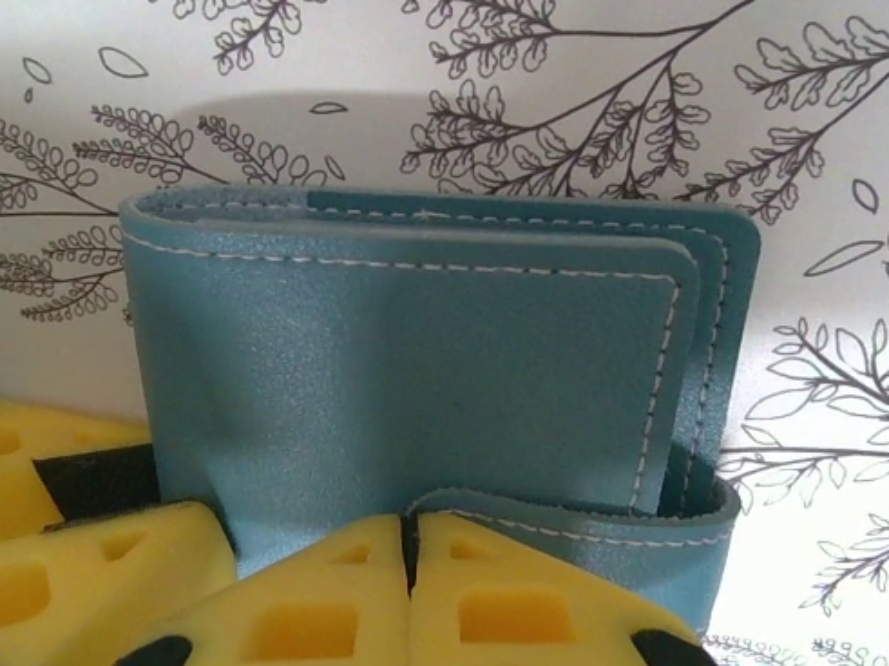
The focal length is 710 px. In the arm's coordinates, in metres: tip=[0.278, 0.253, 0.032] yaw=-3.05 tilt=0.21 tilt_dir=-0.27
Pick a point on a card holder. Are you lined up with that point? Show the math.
Card holder: at (513, 364)
Spot straight below the gripper: (432, 456)
Gap right in the picture ≈ 0.013 m
Gap up in the picture ≈ 0.027 m
Picture right, in the arm's axes = (cos(yaw), sin(yaw)) = (cos(-3.05), sin(-3.05)) = (-0.996, -0.091)
Picture up, in the arm's axes = (-sin(yaw), cos(yaw)) = (0.091, -0.996)
Move = gap right * picture right + gap up * picture up = 0.013 * (-0.996, -0.091) + 0.027 * (0.091, -0.996) = (-0.010, -0.028) m
New position = tip + move = (0.278, 0.253) + (-0.010, -0.028) = (0.268, 0.225) m
Length of the move = sqrt((-0.010)^2 + (-0.028)^2) = 0.030 m
Lined up (within 0.02 m)? 0.030 >= 0.02, so no
